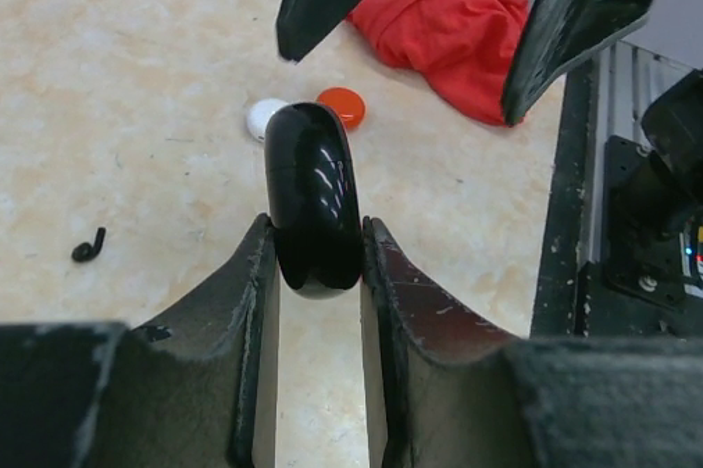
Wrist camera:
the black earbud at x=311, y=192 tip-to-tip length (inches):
1.8
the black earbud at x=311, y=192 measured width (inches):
0.8
